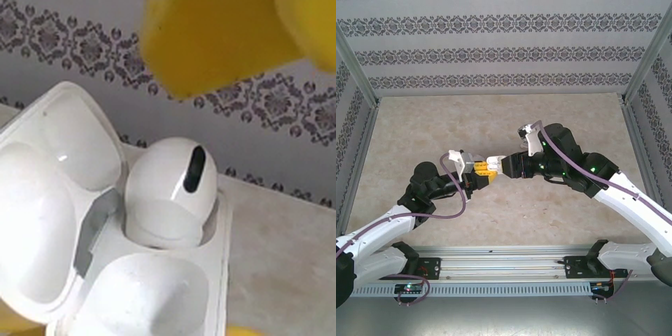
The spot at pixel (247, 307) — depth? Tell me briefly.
20.4 in, roughly.
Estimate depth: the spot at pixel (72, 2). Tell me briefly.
Roughly 29.9 in from the viewpoint.
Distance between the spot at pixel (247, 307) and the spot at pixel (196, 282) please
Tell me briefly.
About 17.5 in.
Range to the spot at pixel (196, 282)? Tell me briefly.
3.5 in, roughly.
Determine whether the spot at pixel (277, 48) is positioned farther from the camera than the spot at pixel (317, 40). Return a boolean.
true
